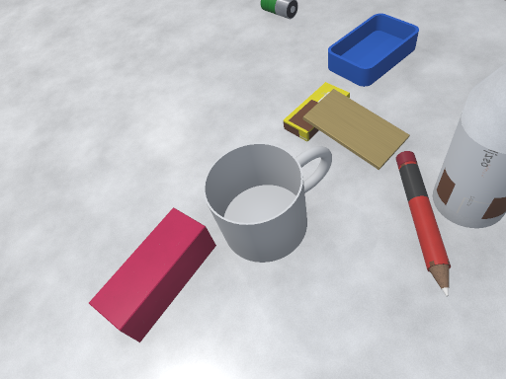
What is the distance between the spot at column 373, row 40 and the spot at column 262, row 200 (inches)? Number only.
10.6
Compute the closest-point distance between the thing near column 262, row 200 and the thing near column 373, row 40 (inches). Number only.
5.4
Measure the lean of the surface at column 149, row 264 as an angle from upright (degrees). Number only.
90
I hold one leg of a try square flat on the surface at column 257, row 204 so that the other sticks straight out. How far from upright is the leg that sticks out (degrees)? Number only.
0
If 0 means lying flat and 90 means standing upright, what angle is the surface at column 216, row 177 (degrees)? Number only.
90
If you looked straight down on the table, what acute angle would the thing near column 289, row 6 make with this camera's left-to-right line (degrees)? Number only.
44
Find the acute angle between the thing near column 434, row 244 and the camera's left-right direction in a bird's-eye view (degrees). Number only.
90
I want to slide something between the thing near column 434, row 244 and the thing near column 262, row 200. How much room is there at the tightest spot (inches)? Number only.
2.6
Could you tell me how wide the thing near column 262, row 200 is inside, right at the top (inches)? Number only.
3.0
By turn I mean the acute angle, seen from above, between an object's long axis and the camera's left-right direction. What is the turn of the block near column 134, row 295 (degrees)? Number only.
54
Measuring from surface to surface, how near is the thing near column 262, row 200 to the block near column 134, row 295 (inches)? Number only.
0.4
